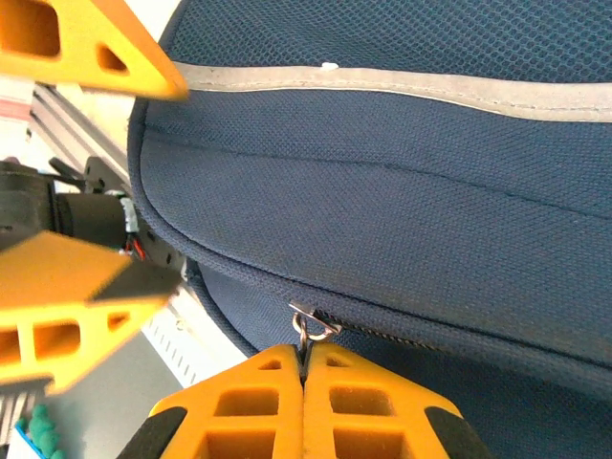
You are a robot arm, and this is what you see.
Need depth of the navy backpack at column 403, row 172 from the camera. (in meters) approximately 0.105 metres
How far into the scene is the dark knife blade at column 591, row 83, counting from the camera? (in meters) no dark knife blade visible
